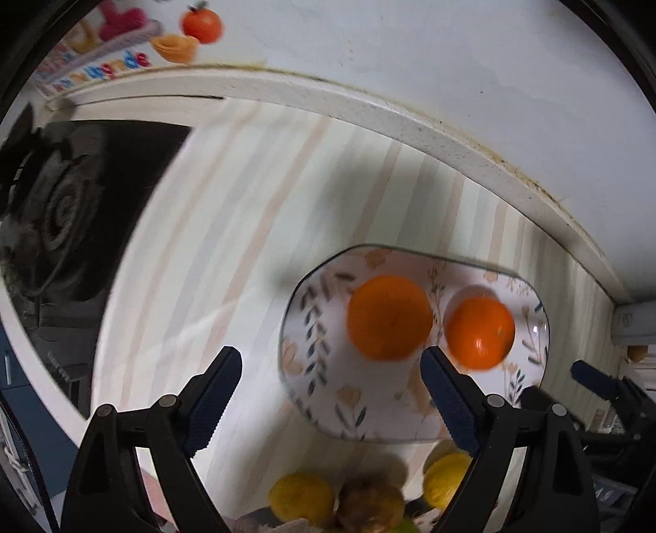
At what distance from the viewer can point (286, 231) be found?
0.721 feet

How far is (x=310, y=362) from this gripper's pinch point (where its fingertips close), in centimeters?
7.2

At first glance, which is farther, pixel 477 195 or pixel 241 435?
pixel 477 195

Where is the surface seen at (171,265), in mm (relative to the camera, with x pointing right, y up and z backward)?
(-154, 13, -209)

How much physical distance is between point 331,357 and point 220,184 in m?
0.194

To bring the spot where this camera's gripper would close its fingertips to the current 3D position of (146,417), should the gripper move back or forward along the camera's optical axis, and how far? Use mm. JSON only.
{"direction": "back", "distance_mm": 81}

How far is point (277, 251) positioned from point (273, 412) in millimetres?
143

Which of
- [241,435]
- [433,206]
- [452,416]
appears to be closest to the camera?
[452,416]

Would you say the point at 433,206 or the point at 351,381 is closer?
the point at 351,381

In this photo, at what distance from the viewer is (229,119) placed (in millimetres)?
234

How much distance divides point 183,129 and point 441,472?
0.459 metres

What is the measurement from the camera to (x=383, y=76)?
17.3 cm

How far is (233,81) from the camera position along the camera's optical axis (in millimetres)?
211

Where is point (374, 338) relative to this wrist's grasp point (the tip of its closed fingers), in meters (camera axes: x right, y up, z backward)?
(0.030, -0.005, -0.031)

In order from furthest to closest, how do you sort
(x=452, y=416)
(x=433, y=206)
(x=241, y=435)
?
1. (x=433, y=206)
2. (x=241, y=435)
3. (x=452, y=416)

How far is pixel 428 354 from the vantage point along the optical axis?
0.337ft

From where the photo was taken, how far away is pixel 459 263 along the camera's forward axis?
0.196 meters

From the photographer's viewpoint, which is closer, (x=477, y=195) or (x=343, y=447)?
(x=343, y=447)

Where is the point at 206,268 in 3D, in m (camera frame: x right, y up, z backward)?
(-0.113, 0.010, -0.211)

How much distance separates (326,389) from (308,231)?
136 mm

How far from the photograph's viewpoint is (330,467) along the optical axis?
192 mm

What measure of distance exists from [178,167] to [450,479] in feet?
1.358

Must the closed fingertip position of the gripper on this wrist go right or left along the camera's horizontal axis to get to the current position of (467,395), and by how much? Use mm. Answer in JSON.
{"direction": "right", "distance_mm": 47}

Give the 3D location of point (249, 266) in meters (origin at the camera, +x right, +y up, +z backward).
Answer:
(-0.071, 0.011, -0.214)

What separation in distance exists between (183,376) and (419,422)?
0.725 feet

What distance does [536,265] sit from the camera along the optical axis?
0.233 meters

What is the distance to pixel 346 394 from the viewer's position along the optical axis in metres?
0.195
